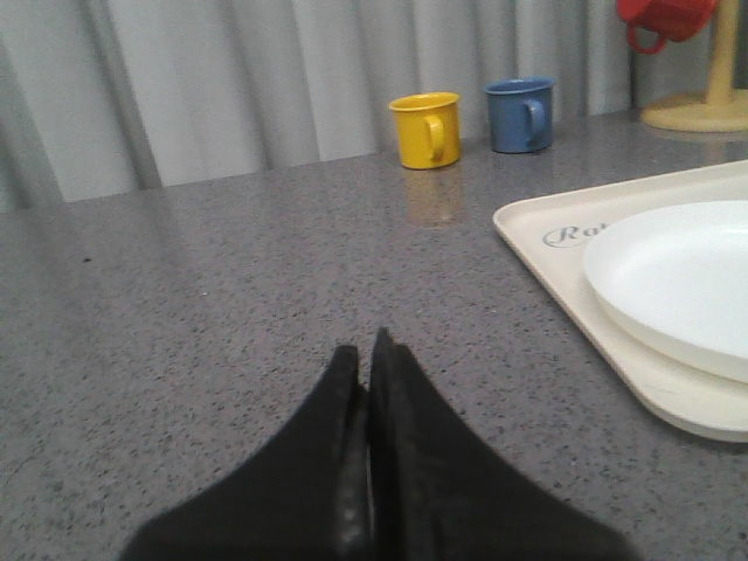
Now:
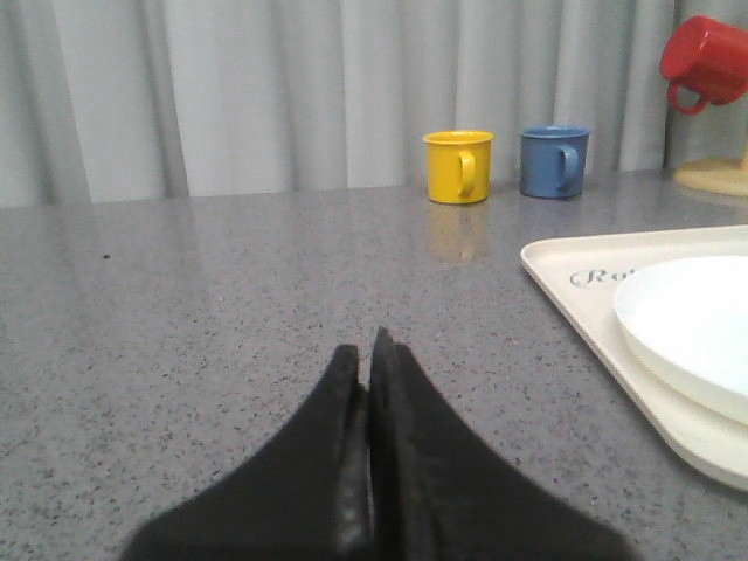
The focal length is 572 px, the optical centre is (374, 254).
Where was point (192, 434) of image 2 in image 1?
[190, 434]
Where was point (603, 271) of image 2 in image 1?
[575, 228]
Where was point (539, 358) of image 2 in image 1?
[517, 324]
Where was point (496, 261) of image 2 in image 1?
[471, 226]
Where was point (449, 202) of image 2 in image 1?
[422, 168]
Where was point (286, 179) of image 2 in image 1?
[258, 158]
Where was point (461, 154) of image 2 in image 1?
[428, 120]
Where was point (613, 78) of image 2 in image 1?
[574, 24]
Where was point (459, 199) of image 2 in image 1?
[432, 163]
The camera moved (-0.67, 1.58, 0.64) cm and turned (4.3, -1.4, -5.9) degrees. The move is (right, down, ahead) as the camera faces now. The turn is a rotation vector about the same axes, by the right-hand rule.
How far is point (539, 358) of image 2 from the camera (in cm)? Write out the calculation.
Same point in image 1: (517, 324)
Lens distortion: small
With the camera's turn undone = (517, 324) rotated by (-4.3, 1.4, 5.9) degrees = (524, 384)
Parallax in y = 384 - 358 = 26 px
Pixels from centre = 384 - 254 = 130 px
Depth = (focal length * move down - pixels from centre * move ahead) / parallax = (572 * 1.58 - 130 * 0.64) / 26 = (903.76 - 83.2) / 26 = 820.56 / 26 = 31.6 cm
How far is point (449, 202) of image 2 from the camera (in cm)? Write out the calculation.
Same point in image 1: (422, 168)
Lens distortion: small
With the camera's turn undone = (422, 168) rotated by (-4.3, 1.4, 5.9) degrees = (442, 217)
Parallax in y = 217 - 202 = 15 px
Pixels from centre = 217 - 254 = -37 px
Depth = (focal length * move down - pixels from centre * move ahead) / parallax = (572 * 1.58 - (-37) * 0.64) / 15 = (903.76 - (-23.68)) / 15 = 927.44 / 15 = 61.8 cm
